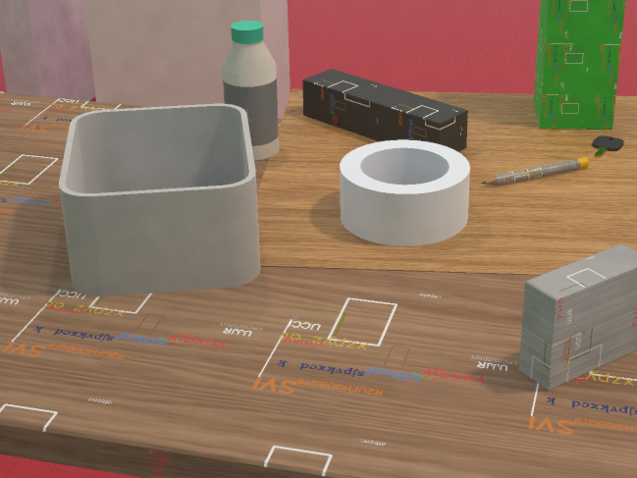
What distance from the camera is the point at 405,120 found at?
3.768 feet

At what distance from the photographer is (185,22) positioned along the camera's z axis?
252.6 cm

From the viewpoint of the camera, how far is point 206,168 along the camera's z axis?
1073 millimetres

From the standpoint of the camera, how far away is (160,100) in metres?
2.630

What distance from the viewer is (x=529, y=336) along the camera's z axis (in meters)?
0.807

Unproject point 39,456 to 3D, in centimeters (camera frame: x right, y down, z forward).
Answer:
(-18.4, 14.4, 79.5)

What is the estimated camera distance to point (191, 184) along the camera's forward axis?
3.539 ft

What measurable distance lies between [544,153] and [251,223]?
35.9 cm

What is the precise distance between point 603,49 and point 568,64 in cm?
3.6

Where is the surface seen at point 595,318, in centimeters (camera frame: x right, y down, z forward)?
(18.7, 5.4, 80.4)

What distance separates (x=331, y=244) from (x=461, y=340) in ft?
0.574

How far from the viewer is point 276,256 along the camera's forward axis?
0.980m

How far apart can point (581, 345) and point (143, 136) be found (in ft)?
1.455

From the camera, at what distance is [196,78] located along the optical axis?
2.579 metres

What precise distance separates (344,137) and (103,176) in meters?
0.256

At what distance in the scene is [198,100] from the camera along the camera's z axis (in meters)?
2.603

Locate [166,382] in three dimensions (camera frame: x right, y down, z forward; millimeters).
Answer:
(-105, 99, 826)

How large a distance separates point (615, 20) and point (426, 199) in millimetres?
320
